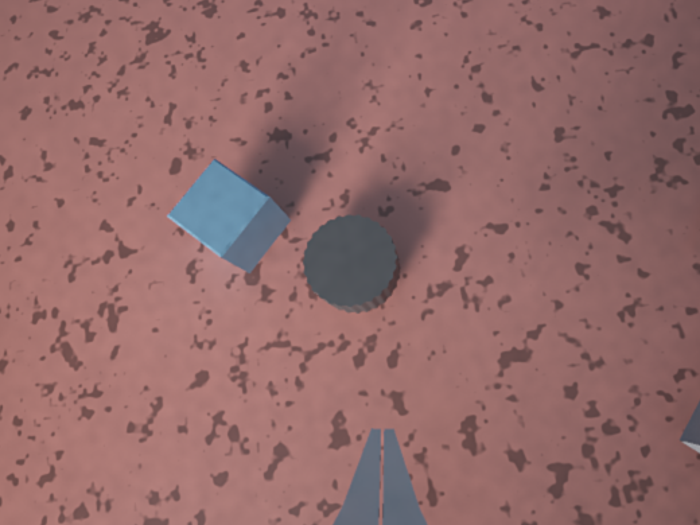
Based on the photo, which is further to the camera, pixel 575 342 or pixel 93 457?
pixel 93 457

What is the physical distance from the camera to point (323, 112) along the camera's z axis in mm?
232

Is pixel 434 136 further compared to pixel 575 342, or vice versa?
pixel 434 136

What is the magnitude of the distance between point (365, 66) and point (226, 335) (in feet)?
0.487

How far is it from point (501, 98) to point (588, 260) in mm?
87

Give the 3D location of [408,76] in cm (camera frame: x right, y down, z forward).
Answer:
(3.0, -9.3, 22.8)

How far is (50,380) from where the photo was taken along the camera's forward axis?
223 mm

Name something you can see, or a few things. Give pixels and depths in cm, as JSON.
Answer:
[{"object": "block", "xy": [230, 216], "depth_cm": 19.1}, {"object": "cap", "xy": [352, 264], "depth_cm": 18.9}]

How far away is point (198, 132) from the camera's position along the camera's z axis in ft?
0.793

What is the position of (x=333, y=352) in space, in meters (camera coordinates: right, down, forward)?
(-0.007, 0.039, 0.202)

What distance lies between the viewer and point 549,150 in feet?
0.677

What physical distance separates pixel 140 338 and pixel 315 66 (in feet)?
0.519

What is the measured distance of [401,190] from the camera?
21.5cm

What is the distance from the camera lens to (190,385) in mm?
210

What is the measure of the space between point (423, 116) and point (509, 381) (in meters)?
0.129

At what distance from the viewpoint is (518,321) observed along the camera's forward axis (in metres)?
0.191

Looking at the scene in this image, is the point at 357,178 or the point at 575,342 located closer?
the point at 575,342

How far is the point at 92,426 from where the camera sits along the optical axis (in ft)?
0.702
